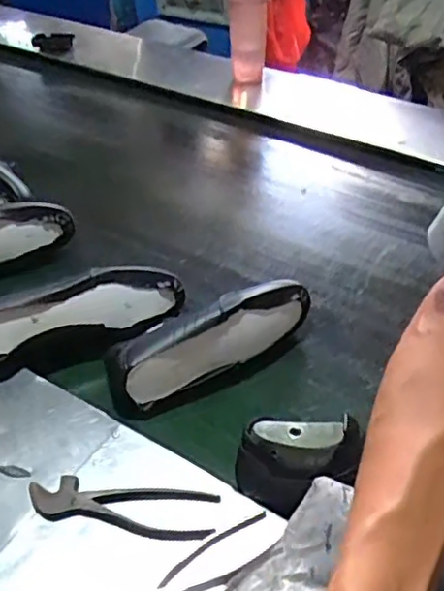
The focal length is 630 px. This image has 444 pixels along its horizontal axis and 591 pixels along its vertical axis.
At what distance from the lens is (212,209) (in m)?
1.180

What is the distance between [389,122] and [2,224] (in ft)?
3.136

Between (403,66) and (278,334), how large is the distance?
1.073 metres

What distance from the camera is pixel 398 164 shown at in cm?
118.3

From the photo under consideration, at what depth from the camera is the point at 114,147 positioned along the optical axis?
150.3 centimetres

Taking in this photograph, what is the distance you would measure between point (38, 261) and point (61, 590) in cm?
55.0

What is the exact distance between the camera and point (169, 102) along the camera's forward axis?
4.797 ft

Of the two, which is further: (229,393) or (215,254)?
(215,254)

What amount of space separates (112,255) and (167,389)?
35.5cm

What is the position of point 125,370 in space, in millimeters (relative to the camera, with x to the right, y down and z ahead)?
(-116, 91, 766)

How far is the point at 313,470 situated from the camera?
0.635 metres

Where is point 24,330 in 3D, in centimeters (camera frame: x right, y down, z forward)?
(-24.9, 4.5, 80.7)

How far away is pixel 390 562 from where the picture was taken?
1.001 ft

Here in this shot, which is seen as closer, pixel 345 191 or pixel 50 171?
pixel 345 191

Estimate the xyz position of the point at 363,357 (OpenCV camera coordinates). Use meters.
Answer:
(0.198, 0.086, 0.881)

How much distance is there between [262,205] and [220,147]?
9.83 inches

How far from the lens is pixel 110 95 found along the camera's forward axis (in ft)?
4.748

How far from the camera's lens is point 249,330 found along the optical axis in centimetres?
81.6

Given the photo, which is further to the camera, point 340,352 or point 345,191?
point 345,191

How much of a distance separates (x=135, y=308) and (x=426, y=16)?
116.2 cm

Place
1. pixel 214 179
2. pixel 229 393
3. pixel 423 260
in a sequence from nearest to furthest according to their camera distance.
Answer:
pixel 229 393 → pixel 423 260 → pixel 214 179

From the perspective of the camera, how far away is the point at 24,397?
795 millimetres

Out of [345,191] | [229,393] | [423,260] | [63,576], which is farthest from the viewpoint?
[345,191]
